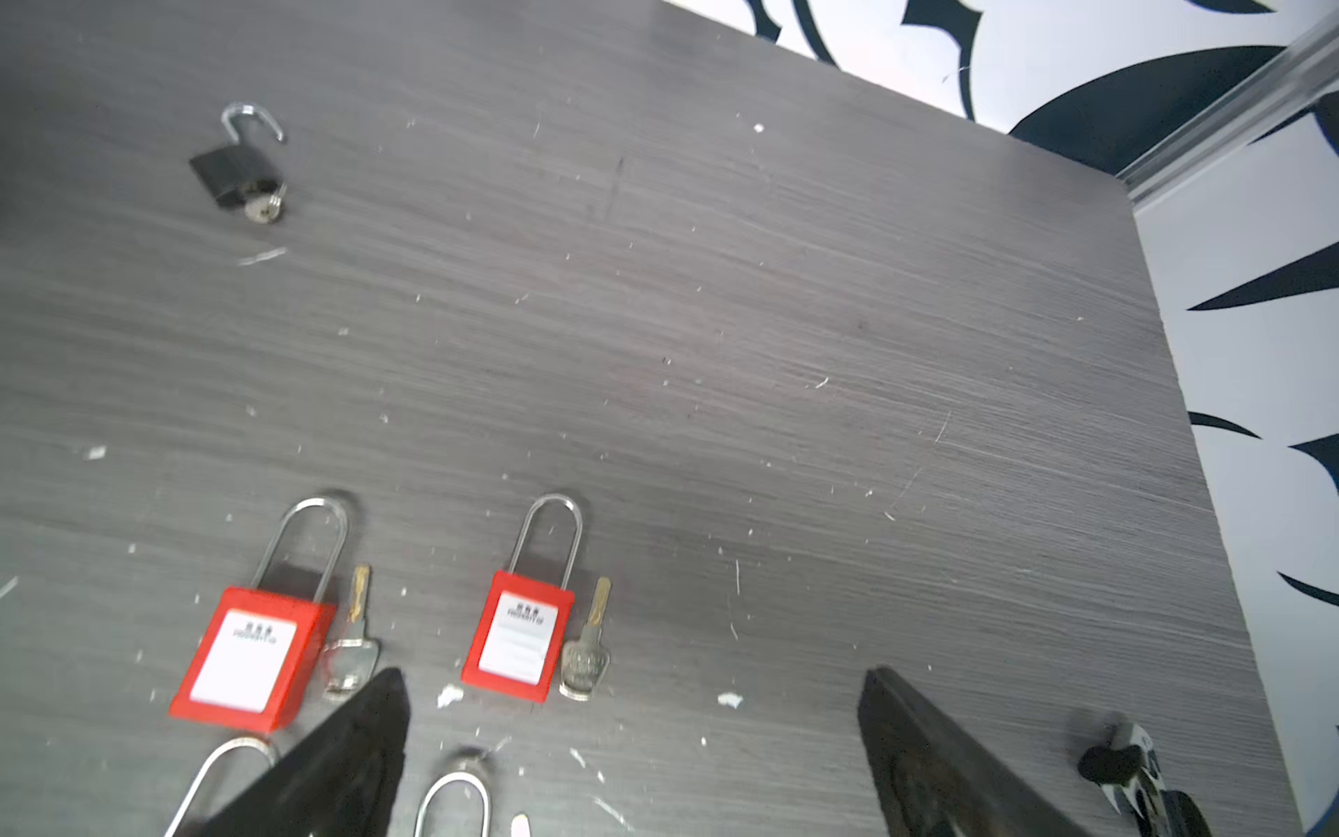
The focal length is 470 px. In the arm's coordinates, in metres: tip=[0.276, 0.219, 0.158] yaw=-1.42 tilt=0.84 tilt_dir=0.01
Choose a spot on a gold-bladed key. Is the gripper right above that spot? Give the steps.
Gold-bladed key: at (588, 658)
Where the gripper would land: (586, 645)
Error right in the image: about 0.000 m
Error up in the image: about -0.005 m
Image right, in the arm's axes = (cos(yaw), sin(yaw)) = (cos(-1.42), sin(-1.42)) = (0.150, -0.989)
Image up, in the arm's axes = (-sin(yaw), cos(yaw)) = (0.989, 0.150)
Move = error right * image right + error up * image up = 0.000 * (0.150, -0.989) + (-0.005) * (0.989, 0.150) = (-0.005, -0.001) m
Target = tip + move = (0.276, 0.219) + (-0.005, -0.001) = (0.271, 0.218) m
Distance to move = sqrt((-0.005)^2 + (-0.001)^2) = 0.005 m
Lined up (within 0.02 m)? 0.005 < 0.02, so yes
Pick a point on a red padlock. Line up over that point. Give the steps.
Red padlock: at (253, 664)
Where the gripper would land: (586, 645)
Error right in the image: about -0.135 m
Error up in the image: about -0.004 m
Image right, in the arm's axes = (cos(yaw), sin(yaw)) = (cos(-1.42), sin(-1.42)) = (0.150, -0.989)
Image up, in the arm's axes = (-sin(yaw), cos(yaw)) = (0.989, 0.150)
Move = error right * image right + error up * image up = -0.135 * (0.150, -0.989) + (-0.004) * (0.989, 0.150) = (-0.024, 0.133) m
Target = tip + move = (0.276, 0.219) + (-0.024, 0.133) = (0.252, 0.352) m
Distance to move = sqrt((-0.024)^2 + 0.133^2) = 0.135 m
Lined up before the move (within 0.02 m)? 0.135 >= 0.02, so no
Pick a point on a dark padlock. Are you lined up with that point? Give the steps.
Dark padlock: at (244, 181)
Where the gripper would land: (586, 645)
Error right in the image: about -0.199 m
Error up in the image: about 0.226 m
Image right, in the arm's axes = (cos(yaw), sin(yaw)) = (cos(-1.42), sin(-1.42)) = (0.150, -0.989)
Image up, in the arm's axes = (-sin(yaw), cos(yaw)) = (0.989, 0.150)
Move = error right * image right + error up * image up = -0.199 * (0.150, -0.989) + 0.226 * (0.989, 0.150) = (0.194, 0.231) m
Target = tip + move = (0.276, 0.219) + (0.194, 0.231) = (0.470, 0.450) m
Distance to move = sqrt(0.194^2 + 0.231^2) = 0.302 m
Lined up (within 0.02 m)? 0.302 >= 0.02, so no
